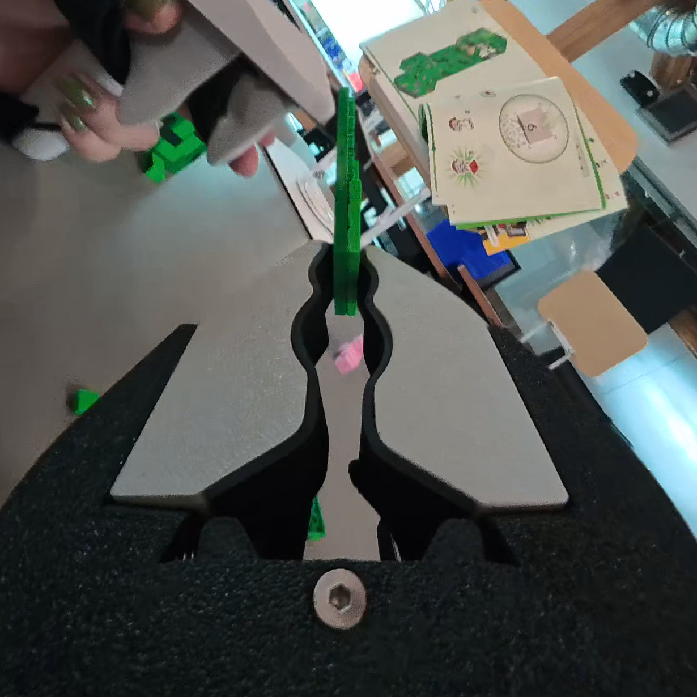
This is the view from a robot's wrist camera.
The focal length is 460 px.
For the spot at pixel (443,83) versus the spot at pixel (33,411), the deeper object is the spot at pixel (443,83).
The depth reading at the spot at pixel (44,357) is sixteen centimetres.
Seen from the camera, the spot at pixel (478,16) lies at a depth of fifty-seven centimetres.
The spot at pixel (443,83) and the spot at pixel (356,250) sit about fifty-five centimetres from each other.
